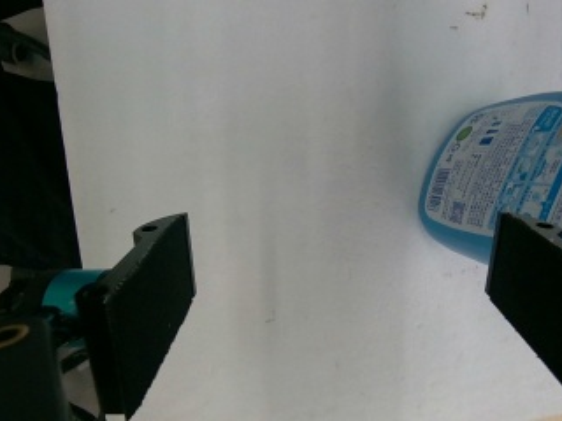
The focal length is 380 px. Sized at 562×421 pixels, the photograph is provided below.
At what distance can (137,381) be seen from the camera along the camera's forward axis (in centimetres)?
7.5

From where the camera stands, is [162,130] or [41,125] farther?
[41,125]

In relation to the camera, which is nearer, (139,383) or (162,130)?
(139,383)

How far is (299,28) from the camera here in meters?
0.214

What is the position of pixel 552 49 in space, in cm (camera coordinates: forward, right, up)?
(23.3, 17.3, 10.2)

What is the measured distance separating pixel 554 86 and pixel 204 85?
0.219m

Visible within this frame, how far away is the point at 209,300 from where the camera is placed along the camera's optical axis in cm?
22.5

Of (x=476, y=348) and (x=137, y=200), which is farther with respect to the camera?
(x=476, y=348)

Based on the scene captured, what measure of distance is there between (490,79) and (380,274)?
0.140 metres

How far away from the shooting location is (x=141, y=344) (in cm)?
7.7

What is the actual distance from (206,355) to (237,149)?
123mm

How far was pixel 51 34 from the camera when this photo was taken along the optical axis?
0.200m

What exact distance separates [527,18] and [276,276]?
223 mm

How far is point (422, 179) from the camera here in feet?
0.761

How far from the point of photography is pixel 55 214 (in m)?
0.304

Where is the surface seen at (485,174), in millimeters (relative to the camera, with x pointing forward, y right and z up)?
(176, 97, 17)

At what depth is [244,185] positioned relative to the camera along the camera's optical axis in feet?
0.721
